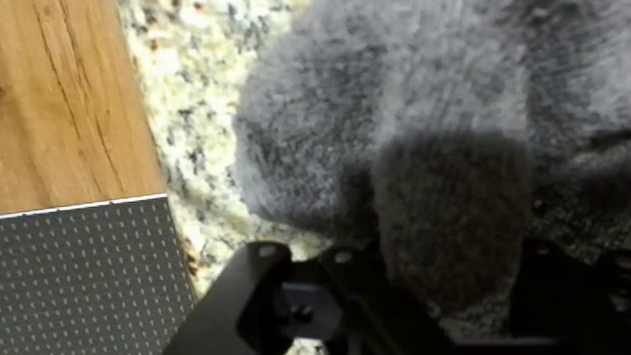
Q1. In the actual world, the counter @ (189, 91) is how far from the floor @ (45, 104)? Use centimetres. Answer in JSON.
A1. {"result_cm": 103.3}

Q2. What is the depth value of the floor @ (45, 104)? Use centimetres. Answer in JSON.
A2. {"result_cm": 106.1}

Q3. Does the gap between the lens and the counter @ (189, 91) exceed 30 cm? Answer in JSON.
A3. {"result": false}

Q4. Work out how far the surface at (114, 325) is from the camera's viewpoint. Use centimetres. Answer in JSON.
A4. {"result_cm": 122.0}

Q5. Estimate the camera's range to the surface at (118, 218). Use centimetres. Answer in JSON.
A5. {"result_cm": 114.0}

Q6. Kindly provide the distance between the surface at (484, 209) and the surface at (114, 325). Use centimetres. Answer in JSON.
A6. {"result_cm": 126.2}

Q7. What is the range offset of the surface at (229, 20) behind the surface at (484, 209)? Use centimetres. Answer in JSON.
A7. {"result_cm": 4.3}

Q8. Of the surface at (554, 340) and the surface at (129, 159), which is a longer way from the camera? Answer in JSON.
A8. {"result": "surface at (129, 159)"}

